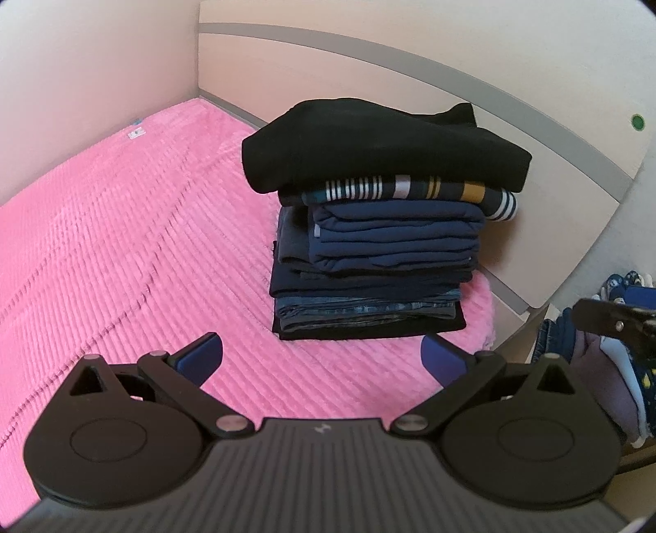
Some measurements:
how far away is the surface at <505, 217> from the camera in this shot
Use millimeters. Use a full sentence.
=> The surface at <505, 217> lies at roughly 310 mm from the camera.
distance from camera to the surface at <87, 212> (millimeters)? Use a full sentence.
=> The distance from the camera to the surface at <87, 212> is 533 mm.
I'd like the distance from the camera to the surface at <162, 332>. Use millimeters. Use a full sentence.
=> From the lens, the surface at <162, 332> is about 404 mm away.
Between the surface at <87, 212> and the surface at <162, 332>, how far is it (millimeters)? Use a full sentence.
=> The 3D distance between the surface at <162, 332> and the surface at <87, 212> comes to 384 mm.
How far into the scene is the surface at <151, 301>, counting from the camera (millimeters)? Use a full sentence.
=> The distance between the camera and the surface at <151, 301> comes out to 430 mm.
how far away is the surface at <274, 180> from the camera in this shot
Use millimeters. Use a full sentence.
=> Looking through the camera, the surface at <274, 180> is about 287 mm away.
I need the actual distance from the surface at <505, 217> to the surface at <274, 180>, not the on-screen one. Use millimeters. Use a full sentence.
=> The surface at <505, 217> and the surface at <274, 180> sit about 260 mm from each other.
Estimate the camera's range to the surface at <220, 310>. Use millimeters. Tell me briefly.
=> The depth of the surface at <220, 310> is 438 mm.
